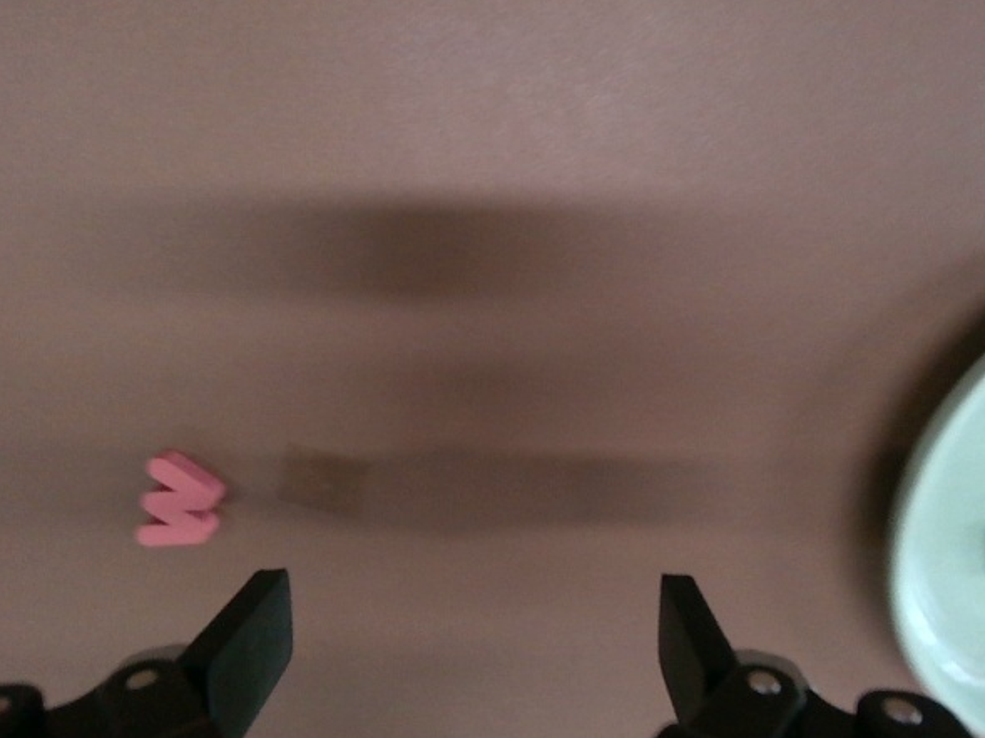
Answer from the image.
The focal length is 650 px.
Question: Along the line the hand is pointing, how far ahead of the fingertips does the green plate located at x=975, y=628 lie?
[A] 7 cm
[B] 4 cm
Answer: A

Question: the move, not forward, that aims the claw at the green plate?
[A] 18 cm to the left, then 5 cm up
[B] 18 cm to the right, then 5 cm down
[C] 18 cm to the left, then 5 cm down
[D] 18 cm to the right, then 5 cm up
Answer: B

